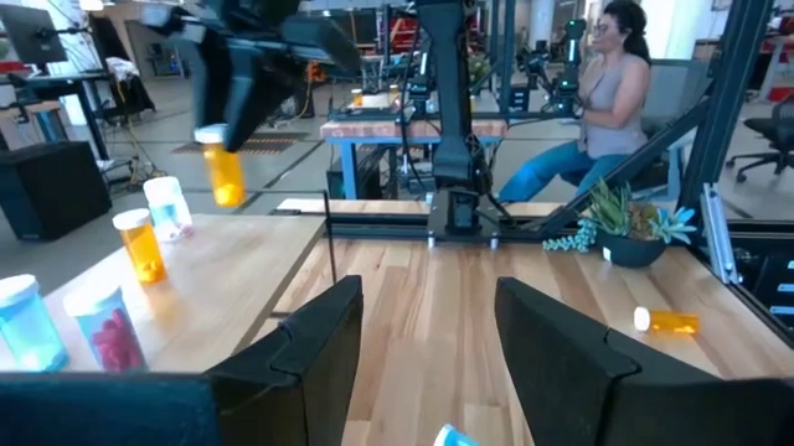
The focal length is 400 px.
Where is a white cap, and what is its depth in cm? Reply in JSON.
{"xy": [130, 218], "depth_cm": 32.8}
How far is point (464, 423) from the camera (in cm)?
37.9
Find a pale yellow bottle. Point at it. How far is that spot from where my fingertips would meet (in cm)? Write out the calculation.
Where the fingertips would meet: at (436, 296), depth ≈ 11.0 cm
Pale yellow bottle: at (227, 181), depth ≈ 29.0 cm
Ahead = object depth - fingertip depth = 29.0 - 11.0 = 18.0 cm
Right of the fingertips ≈ -13.5 cm
Down from the fingertips ≈ -5.2 cm
Distance = sqrt(ahead^2 + right^2 + down^2) = sqrt(18.0^2 + (-13.5)^2 + (-5.2)^2) = 23.1 cm
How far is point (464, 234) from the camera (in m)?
0.690
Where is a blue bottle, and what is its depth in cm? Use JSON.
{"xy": [29, 330], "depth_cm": 23.9}
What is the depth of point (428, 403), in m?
0.401
